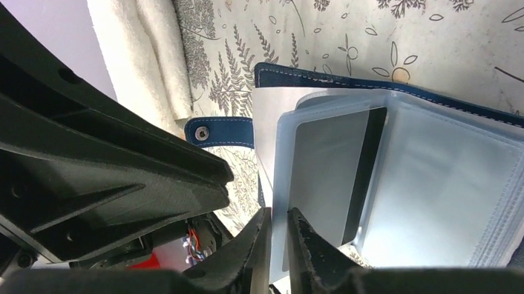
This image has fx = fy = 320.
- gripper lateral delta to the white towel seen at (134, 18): Left 14.5 cm.
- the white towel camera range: 31.6 cm.
